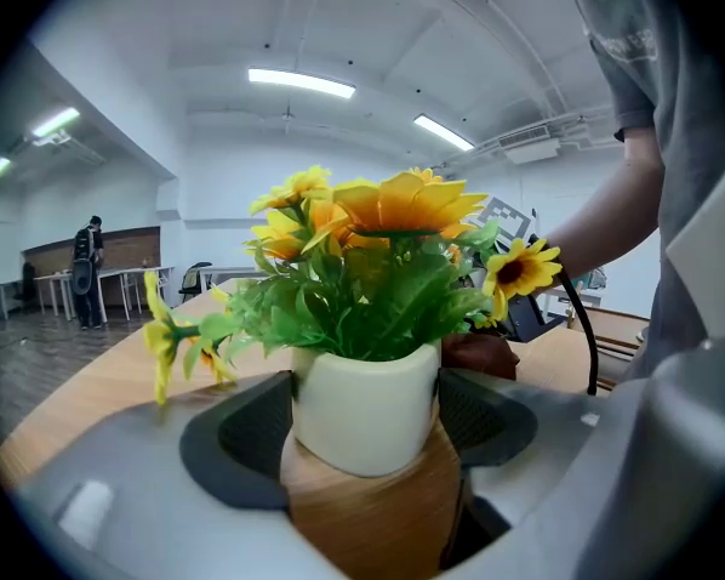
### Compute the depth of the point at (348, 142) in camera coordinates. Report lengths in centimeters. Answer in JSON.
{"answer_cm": 294.0}

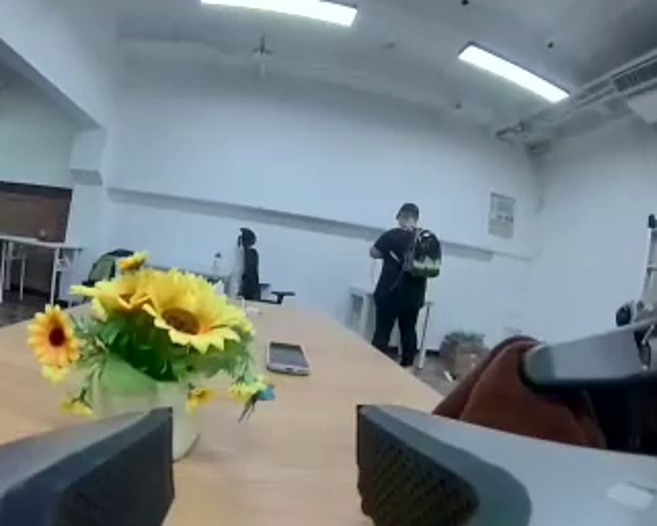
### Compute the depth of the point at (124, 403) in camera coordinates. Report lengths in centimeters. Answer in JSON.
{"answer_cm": 20.1}

